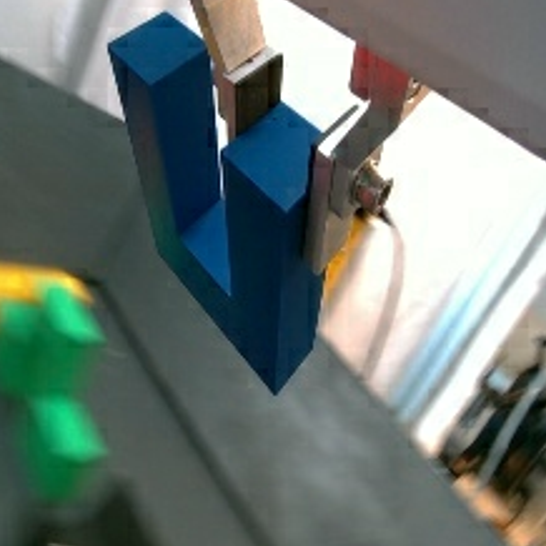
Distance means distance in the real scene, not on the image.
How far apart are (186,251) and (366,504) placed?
37.3 centimetres

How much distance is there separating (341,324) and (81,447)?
1.375 ft

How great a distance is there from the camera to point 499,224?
0.55 m

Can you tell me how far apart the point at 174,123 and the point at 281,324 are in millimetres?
77

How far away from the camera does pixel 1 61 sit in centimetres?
47.6

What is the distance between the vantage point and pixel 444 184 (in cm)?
58.8

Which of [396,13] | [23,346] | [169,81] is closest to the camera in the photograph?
[396,13]

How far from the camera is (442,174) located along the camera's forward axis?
0.59 metres

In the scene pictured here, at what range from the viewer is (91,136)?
1.935 feet

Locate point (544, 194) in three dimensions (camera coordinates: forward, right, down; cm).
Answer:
(52.2, 35.5, -7.7)

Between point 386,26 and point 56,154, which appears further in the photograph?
point 56,154

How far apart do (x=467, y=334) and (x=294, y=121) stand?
50.0 cm

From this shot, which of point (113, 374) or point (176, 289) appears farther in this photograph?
point (176, 289)

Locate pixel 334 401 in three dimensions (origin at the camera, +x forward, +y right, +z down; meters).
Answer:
(0.517, 0.081, 0.128)

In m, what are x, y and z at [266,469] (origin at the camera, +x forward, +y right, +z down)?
(0.473, -0.008, 0.180)

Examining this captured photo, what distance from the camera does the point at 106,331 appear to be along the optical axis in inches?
20.79

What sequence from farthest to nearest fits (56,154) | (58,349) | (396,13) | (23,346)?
(56,154) > (23,346) > (58,349) > (396,13)

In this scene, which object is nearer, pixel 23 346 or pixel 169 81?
pixel 169 81

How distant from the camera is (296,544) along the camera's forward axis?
0.44 metres

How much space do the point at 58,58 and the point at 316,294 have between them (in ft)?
2.89

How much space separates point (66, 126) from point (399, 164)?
1.634 feet

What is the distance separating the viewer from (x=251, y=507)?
452mm

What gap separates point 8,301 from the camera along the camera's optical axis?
38.5 centimetres
